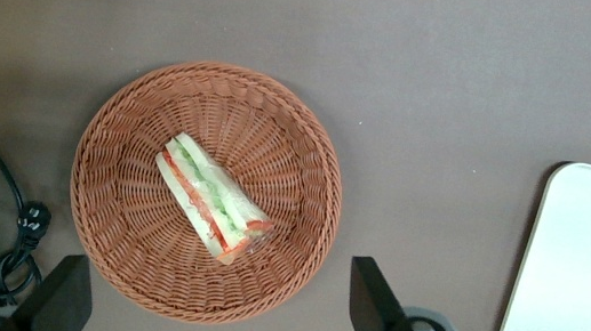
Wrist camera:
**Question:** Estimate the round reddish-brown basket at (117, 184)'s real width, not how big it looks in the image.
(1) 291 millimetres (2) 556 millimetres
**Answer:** (1) 291 millimetres

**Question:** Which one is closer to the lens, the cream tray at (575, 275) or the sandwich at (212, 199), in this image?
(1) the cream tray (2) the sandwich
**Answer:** (2) the sandwich

